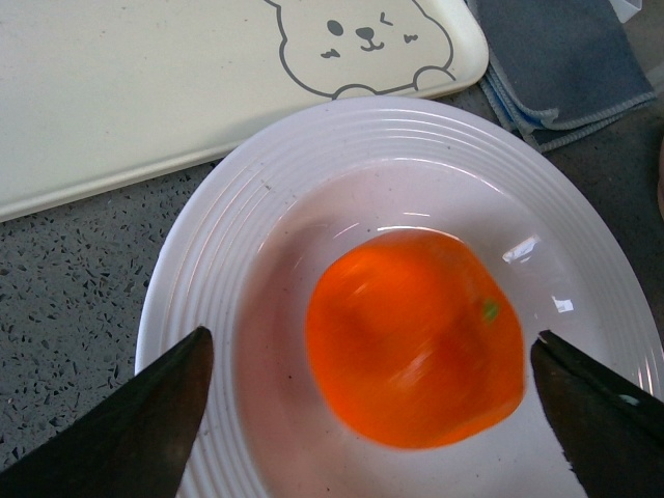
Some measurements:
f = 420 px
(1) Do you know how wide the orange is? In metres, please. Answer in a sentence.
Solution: The physical width of the orange comes out to 0.068 meters.
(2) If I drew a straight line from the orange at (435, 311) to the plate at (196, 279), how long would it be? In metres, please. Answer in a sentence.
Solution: Going straight from the orange to the plate covers 0.077 meters.
